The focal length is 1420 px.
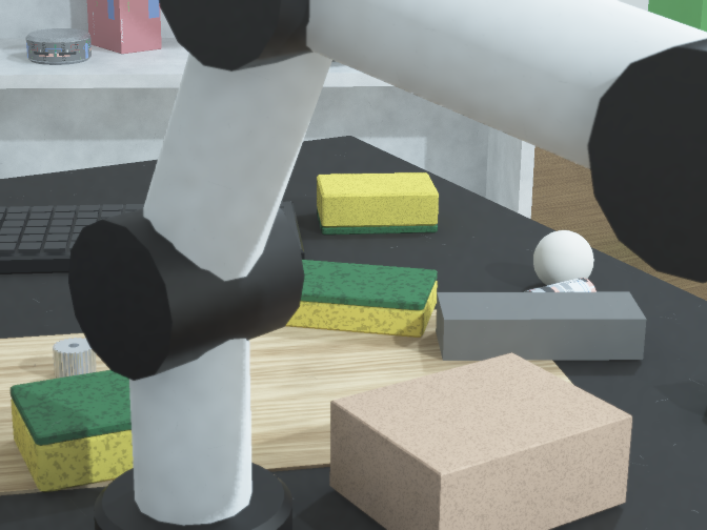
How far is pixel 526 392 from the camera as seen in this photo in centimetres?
74.6

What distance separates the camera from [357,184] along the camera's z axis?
117.7cm

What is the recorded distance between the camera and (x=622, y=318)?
2.984ft

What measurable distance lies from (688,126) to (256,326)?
26.6cm

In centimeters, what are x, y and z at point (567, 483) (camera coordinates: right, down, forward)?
(10.7, 10.9, 70.9)

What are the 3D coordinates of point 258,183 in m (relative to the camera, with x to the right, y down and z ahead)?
(-0.039, -0.033, 0.577)

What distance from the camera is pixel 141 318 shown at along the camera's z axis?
1.974 ft

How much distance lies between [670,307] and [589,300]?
0.334 ft

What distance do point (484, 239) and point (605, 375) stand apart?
0.277m

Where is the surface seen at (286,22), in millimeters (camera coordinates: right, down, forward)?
(-24, -86, 505)

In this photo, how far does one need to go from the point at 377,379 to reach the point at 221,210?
32.5cm

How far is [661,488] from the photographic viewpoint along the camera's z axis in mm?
759

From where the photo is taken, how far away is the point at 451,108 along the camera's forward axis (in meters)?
0.501

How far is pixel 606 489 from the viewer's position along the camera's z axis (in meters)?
0.727

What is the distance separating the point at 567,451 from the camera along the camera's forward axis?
0.702 metres

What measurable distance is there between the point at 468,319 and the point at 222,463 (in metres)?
0.298

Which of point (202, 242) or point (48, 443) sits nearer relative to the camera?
point (202, 242)

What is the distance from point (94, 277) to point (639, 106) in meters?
0.280

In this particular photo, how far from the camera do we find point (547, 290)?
3.181 feet
